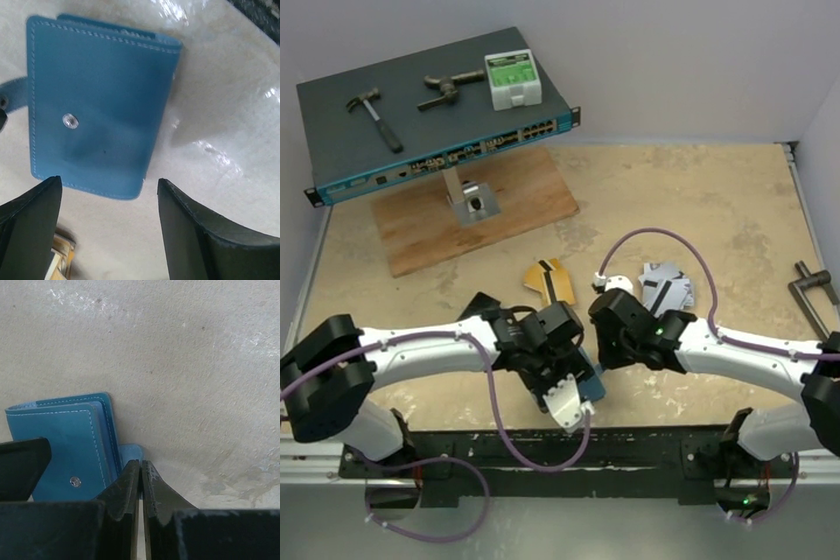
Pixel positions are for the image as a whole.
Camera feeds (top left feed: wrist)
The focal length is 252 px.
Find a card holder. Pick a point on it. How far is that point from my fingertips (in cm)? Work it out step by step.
Where the fingertips would meet: at (108, 183), depth ≈ 14.8 cm
Card holder: at (98, 111), depth ≈ 13.7 cm
Ahead = object depth − fingertip depth = 13.7 − 14.8 = -1.1 cm
Right of the fingertips ≈ -0.5 cm
Down from the fingertips ≈ -4.1 cm
Distance = √(ahead² + right² + down²) = √((-1.1)² + (-0.5)² + (-4.1)²) = 4.3 cm
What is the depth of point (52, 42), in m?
0.12
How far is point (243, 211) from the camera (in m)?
0.17
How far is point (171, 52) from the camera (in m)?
0.12
